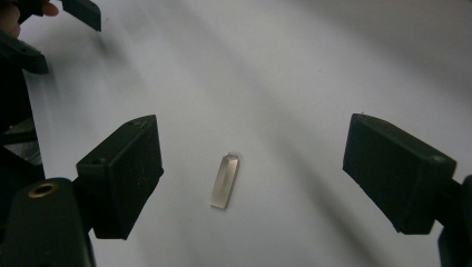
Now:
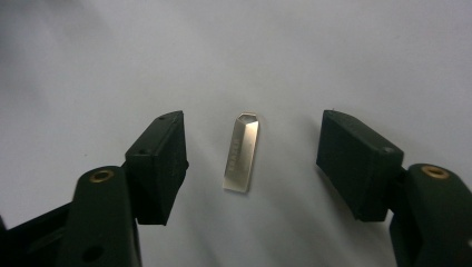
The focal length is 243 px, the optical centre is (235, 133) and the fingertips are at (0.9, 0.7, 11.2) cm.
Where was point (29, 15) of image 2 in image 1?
[92, 71]
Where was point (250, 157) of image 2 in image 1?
[229, 183]
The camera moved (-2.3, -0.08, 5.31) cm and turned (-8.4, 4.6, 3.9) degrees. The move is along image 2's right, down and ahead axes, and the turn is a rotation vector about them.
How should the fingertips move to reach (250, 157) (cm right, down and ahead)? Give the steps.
Match in image 1: (229, 183)
Lens distortion: small
With the camera's turn undone = (229, 183) rotated by (8.4, -4.6, -3.9) degrees = (212, 148)
Shift in x = 212 - 250 = -38 px
Pixels from centre = 212 - 235 = -23 px
Depth = (focal length * move right - pixels from centre * move ahead) / shift = (243 * (-2.3) - (-23) * 5.31) / (-38) = (-558.9 - (-122.13)) / (-38) = -436.77 / (-38) = 11.5 cm
Right of the camera = (x - centre x) * depth / focal length = (250 - 235) * 11.5 / 243 = 0.7 cm
Down from the camera = (y - centre y) * depth / focal length = (157 - 133) * 11.5 / 243 = 1.1 cm
Offset = (right, down, depth) - fingertips = (0.7, 1.1, 11.5) - (0.9, 0.7, 11.2) = (-0.2, 0.4, 0.3) cm
Between the fingers? yes
